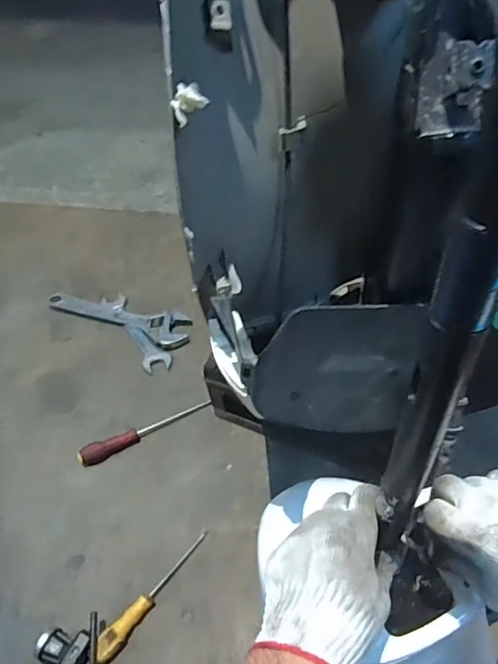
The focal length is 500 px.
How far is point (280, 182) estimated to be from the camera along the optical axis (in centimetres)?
45.7

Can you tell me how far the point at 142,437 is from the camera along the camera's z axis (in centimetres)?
100.1

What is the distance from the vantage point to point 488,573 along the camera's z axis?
31.0 cm

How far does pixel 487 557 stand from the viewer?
1.008ft

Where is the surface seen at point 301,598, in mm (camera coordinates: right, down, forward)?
(35, 177, 305)

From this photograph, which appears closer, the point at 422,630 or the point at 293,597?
the point at 293,597

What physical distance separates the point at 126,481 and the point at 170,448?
0.101m

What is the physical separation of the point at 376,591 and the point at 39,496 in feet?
2.567

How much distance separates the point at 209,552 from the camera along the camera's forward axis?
2.709 ft

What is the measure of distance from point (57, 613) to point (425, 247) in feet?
2.559

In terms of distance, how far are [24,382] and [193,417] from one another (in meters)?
0.382

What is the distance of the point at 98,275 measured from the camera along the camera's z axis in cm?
137.9

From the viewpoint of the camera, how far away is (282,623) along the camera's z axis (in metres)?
0.300

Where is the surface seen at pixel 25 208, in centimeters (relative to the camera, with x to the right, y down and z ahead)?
(-69.6, -36.9, 174.6)

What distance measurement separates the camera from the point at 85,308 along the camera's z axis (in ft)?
4.227

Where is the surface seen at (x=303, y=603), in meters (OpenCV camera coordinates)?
(0.036, 0.179, 0.302)

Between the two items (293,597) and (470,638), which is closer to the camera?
(293,597)

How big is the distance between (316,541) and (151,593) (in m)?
0.571

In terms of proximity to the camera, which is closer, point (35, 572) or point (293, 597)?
point (293, 597)

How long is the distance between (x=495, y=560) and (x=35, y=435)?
92.1cm

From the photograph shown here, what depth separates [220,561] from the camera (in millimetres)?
813

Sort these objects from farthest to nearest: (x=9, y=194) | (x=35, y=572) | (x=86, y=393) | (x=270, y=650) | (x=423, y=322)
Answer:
1. (x=9, y=194)
2. (x=86, y=393)
3. (x=35, y=572)
4. (x=423, y=322)
5. (x=270, y=650)

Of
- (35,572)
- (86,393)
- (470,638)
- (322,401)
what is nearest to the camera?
(470,638)
